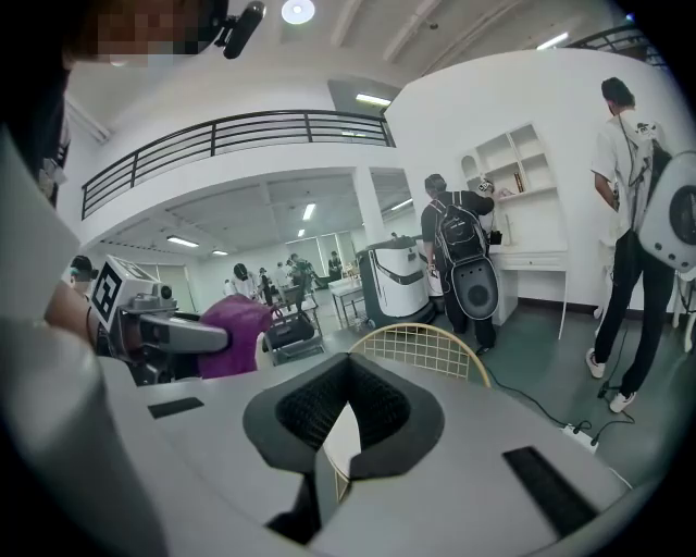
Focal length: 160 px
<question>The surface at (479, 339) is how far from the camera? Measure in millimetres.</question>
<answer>1186 millimetres</answer>
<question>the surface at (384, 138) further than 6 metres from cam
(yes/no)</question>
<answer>no</answer>
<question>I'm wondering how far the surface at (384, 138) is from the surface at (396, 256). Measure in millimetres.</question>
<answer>2805 millimetres</answer>
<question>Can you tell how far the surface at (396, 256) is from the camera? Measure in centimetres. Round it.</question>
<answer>170 centimetres</answer>
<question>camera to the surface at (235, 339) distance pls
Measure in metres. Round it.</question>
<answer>0.15 metres</answer>
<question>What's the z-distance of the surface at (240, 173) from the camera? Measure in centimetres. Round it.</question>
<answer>179 centimetres</answer>
